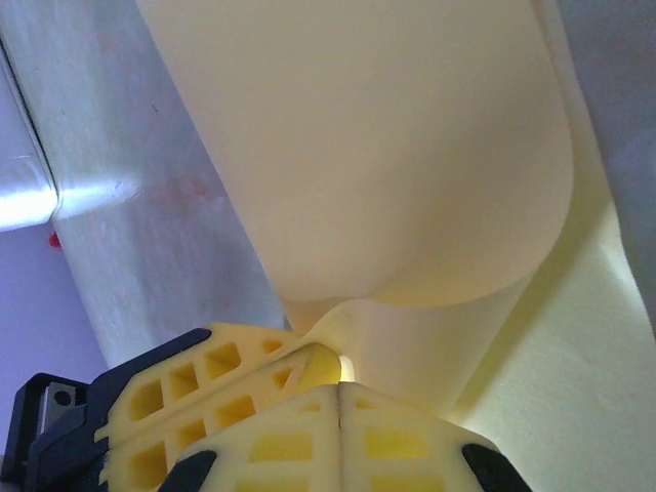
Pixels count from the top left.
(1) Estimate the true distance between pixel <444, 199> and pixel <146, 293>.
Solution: Straight line: 251 mm.
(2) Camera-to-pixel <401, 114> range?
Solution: Estimated at 80 mm.
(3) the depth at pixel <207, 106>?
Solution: I'd say 135 mm.
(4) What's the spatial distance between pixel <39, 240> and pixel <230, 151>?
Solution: Approximately 605 mm.
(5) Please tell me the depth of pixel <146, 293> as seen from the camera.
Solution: Somewhere near 275 mm.
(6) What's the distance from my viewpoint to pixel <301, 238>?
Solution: Roughly 119 mm.
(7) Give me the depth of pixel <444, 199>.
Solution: The camera is 79 mm from pixel <444, 199>.
